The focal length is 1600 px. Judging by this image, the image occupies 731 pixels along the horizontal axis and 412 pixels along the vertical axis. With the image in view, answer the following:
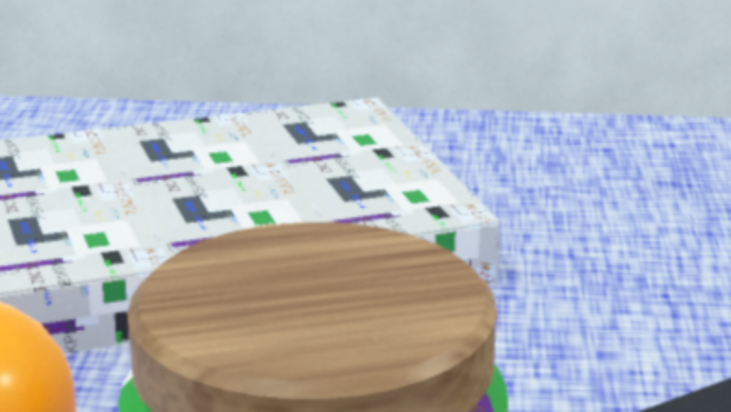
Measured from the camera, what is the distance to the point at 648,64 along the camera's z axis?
1.15 meters

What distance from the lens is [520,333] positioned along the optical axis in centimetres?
58.3

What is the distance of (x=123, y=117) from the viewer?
778 mm

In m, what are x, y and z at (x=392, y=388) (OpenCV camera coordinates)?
(0.004, 0.029, 0.254)

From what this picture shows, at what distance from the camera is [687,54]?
1.14 metres

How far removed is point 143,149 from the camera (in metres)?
0.67

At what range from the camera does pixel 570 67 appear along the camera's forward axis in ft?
3.77

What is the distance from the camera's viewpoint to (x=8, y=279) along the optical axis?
562mm

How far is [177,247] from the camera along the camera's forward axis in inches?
23.06

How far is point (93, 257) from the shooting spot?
579mm
